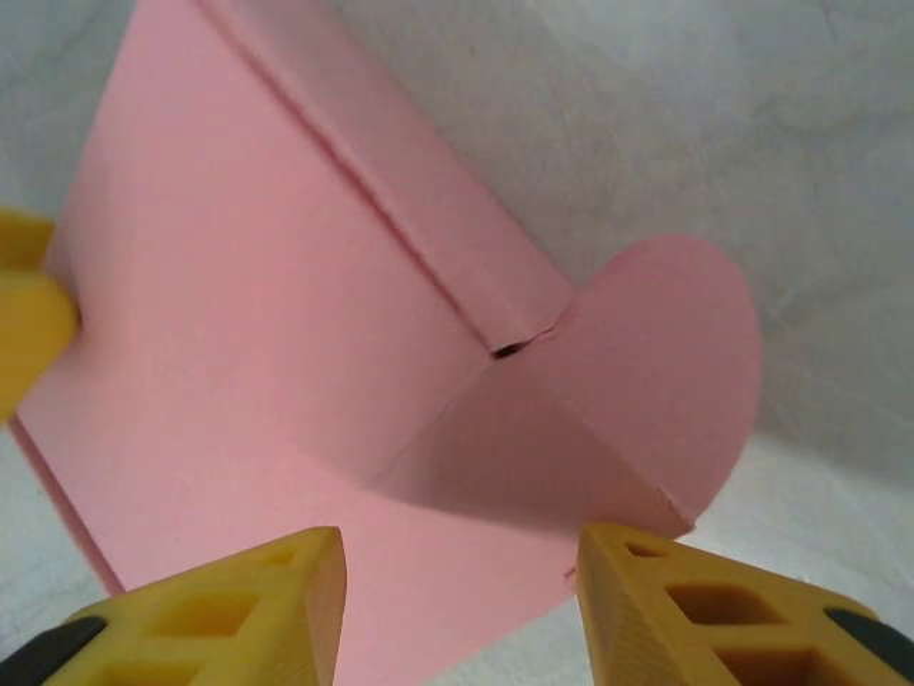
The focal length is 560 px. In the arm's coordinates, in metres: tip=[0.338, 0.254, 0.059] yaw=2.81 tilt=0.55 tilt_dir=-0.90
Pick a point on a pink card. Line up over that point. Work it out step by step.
Pink card: pixel (300, 285)
Going straight down, the gripper lands at: (492, 521)
Offset right in the image: about -0.039 m
Offset up in the image: about 0.044 m
Image right, in the arm's axes = (cos(yaw), sin(yaw)) = (cos(2.81), sin(2.81)) = (-0.946, 0.326)
Image up, in the arm's axes = (-sin(yaw), cos(yaw)) = (-0.326, -0.946)
Move = offset right * image right + offset up * image up = -0.039 * (-0.946, 0.326) + 0.044 * (-0.326, -0.946) = (0.023, -0.054) m
Goal = tip + move = (0.338, 0.254) + (0.023, -0.054) = (0.361, 0.200) m
Distance to move = sqrt(0.023^2 + (-0.054)^2) = 0.059 m
Lined up before moving (within 0.02 m)? 0.059 >= 0.02, so no
